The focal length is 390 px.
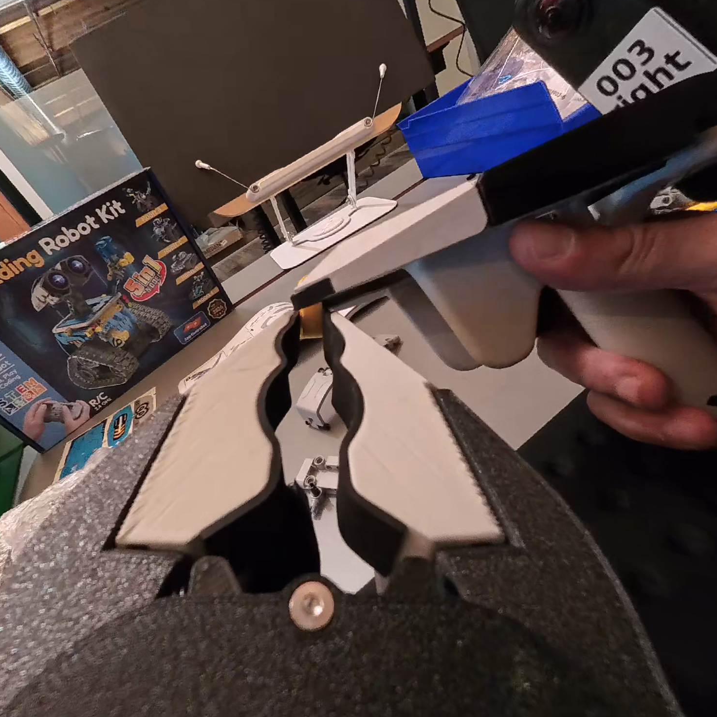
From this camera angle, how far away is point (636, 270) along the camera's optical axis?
0.411 ft

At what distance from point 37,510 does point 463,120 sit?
0.664 meters

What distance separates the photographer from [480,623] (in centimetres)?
5.3

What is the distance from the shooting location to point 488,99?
0.514 meters

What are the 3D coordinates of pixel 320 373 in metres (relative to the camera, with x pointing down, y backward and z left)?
(0.011, -0.312, 0.033)

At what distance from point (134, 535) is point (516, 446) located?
0.694 feet

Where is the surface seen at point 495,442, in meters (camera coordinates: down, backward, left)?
(0.017, -0.085, -0.028)

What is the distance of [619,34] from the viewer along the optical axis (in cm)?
15.6

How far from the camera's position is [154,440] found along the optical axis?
0.077 m

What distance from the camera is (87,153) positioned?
3.263 metres

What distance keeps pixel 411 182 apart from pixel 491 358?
0.688 m

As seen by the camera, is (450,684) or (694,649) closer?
(450,684)

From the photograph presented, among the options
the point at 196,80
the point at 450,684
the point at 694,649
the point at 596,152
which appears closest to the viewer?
the point at 450,684

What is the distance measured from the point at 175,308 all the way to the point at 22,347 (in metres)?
0.184

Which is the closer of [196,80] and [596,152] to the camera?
[596,152]

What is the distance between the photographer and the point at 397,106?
1.925 feet

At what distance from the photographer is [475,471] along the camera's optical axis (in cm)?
7.8

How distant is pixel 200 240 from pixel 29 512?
4.208 metres

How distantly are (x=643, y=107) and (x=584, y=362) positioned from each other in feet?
0.272

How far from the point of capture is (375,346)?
11.4cm

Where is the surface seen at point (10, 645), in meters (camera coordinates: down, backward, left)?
(0.037, -0.047, 0.045)

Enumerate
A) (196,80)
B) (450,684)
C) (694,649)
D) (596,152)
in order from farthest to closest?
(196,80)
(694,649)
(596,152)
(450,684)
